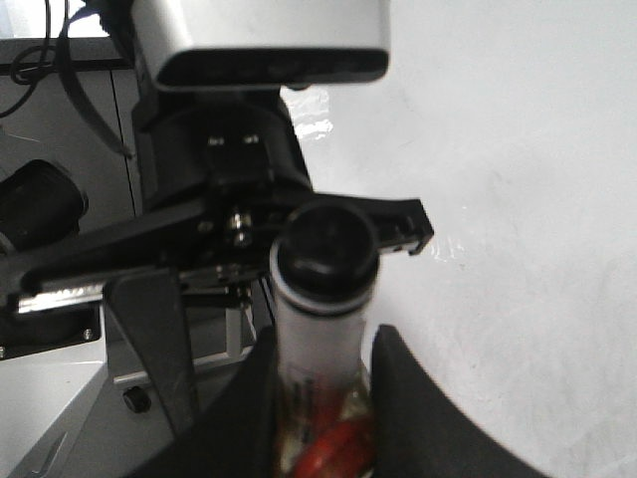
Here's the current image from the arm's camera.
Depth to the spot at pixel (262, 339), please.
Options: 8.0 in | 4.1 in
4.1 in

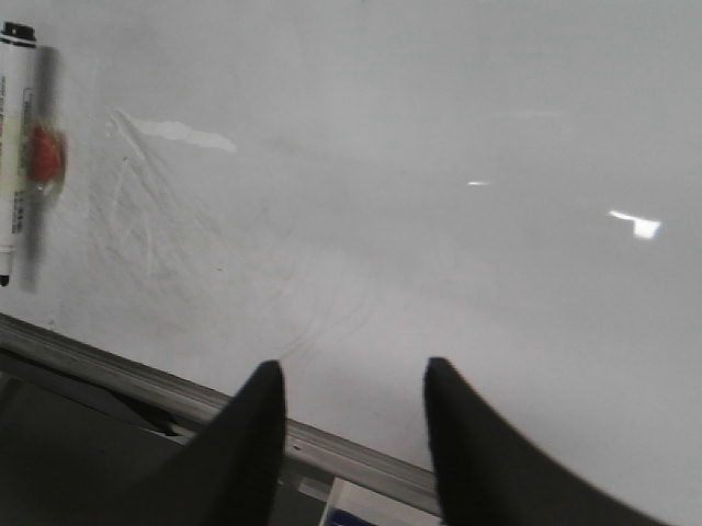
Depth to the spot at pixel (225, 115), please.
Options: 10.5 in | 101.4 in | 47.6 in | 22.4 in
10.5 in

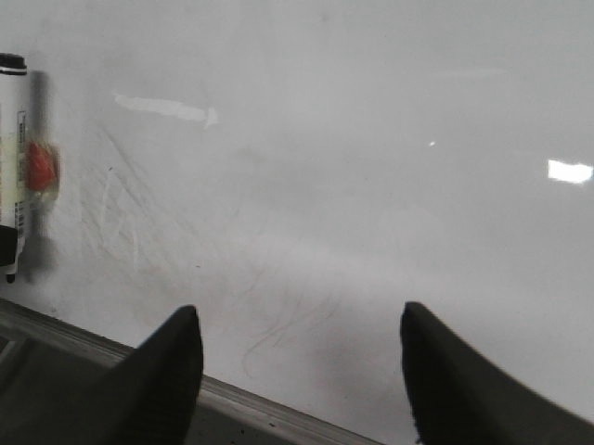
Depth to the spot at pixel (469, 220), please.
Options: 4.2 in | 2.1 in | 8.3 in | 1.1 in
8.3 in

